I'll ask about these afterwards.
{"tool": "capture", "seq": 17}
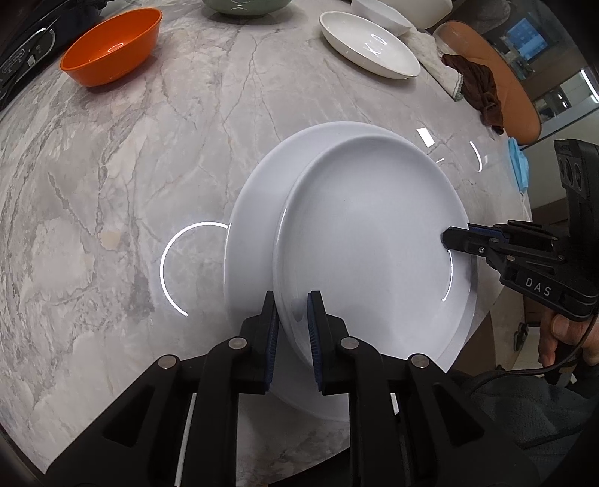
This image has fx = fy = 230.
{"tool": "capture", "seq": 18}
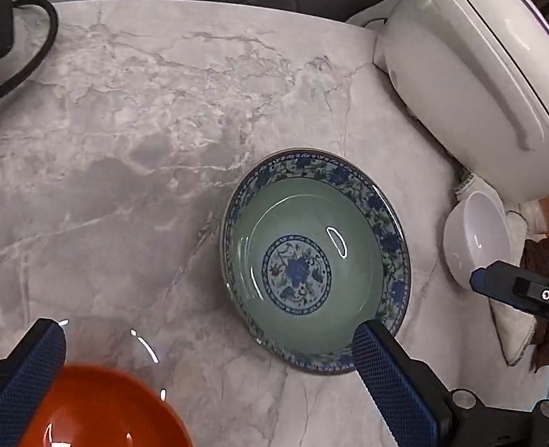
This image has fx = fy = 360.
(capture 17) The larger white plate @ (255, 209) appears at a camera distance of 12 centimetres.
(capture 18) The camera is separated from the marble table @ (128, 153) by 23 centimetres.
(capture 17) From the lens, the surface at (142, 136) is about 14 centimetres away.
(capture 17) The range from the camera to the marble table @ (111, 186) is 13 centimetres.
